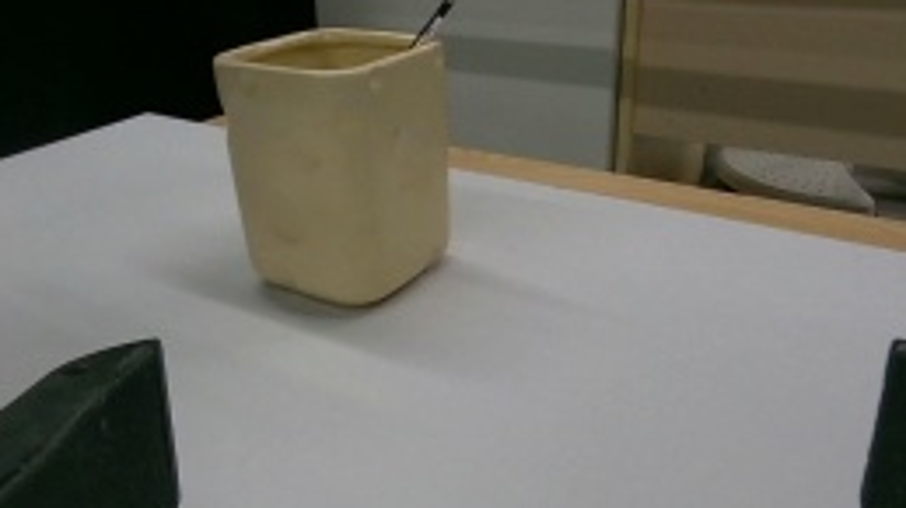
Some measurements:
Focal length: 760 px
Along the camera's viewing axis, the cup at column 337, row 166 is 31.2 cm out.
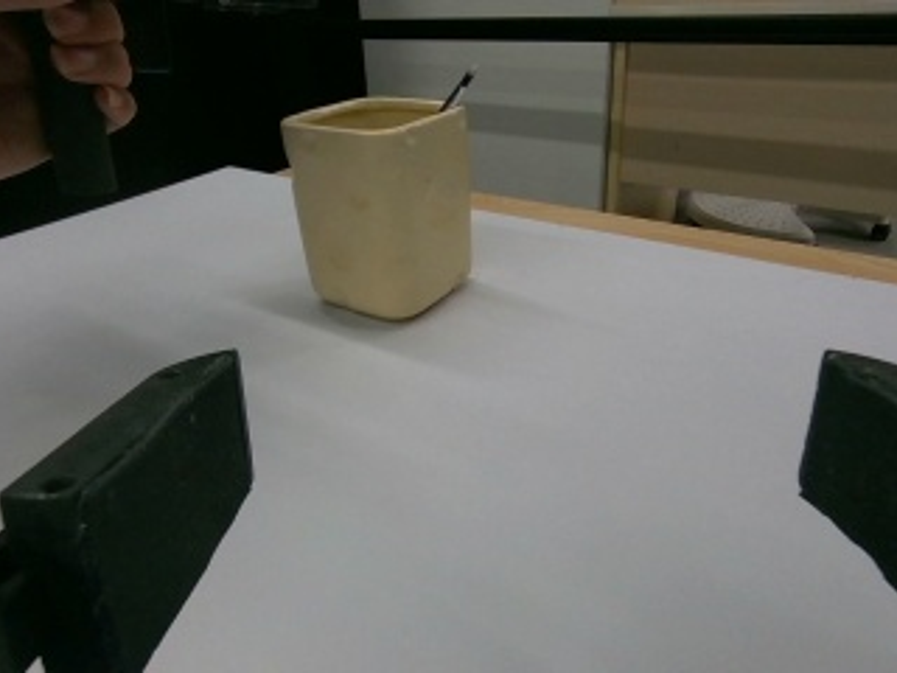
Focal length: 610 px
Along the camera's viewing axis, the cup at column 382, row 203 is 30.9 cm out.
